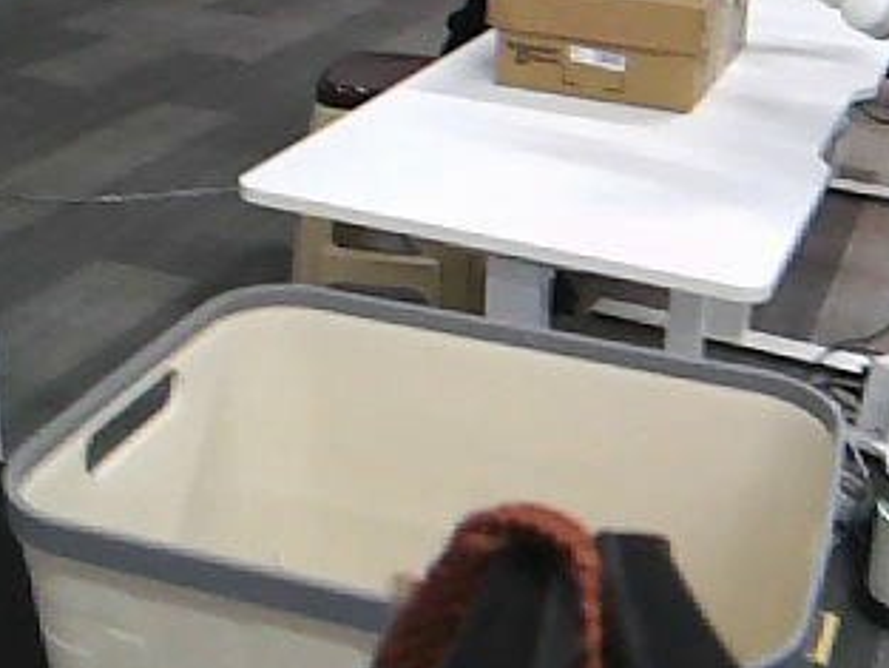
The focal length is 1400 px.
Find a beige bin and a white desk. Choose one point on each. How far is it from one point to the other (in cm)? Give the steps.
Beige bin: at (384, 504), depth ~ 80.6 cm
White desk: at (580, 171), depth ~ 161.4 cm
Gap across the image ~ 27.3 cm
Depth gap = 161.4 - 80.6 = 80.8 cm
Total distance = sqrt(gap across the image**2 + depth gap**2) = sqrt(27.3**2 + 80.8**2) = 85.3 cm
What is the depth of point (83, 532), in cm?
58.7
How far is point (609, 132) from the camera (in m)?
1.753
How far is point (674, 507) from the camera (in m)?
0.752
